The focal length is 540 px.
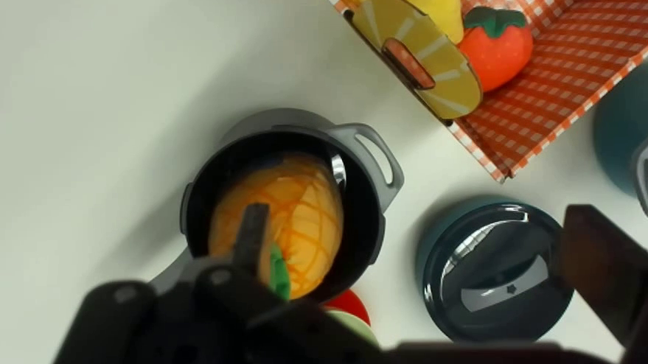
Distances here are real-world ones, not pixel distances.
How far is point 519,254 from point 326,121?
0.170 meters

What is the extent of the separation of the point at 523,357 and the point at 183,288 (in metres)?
0.069

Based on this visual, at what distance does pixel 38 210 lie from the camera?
0.376 m

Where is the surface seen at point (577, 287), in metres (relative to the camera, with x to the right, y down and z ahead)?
(0.070, 0.029, 0.153)

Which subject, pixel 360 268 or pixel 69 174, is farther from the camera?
pixel 69 174

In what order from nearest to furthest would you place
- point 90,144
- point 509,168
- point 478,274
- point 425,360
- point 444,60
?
1. point 425,360
2. point 444,60
3. point 509,168
4. point 90,144
5. point 478,274

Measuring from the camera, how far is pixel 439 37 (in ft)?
0.864

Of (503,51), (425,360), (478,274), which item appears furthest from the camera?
(478,274)

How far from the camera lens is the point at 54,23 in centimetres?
35.1

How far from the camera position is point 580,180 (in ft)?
1.380

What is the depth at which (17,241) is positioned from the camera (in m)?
0.379

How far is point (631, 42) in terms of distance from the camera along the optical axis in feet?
0.999

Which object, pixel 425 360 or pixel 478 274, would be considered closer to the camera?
pixel 425 360

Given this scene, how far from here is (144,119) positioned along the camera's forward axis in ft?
1.214

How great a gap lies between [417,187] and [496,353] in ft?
1.016

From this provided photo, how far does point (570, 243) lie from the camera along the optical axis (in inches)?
6.16

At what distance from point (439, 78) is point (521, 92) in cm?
9.1

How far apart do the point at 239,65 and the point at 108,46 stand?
89mm

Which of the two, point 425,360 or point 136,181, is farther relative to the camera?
point 136,181

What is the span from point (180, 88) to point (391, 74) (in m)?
0.148

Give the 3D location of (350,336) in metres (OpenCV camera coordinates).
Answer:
(0.004, 0.026, 0.092)

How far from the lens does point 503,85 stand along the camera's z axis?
36.0 cm

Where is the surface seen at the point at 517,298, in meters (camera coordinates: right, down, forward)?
(0.141, 0.085, 0.406)
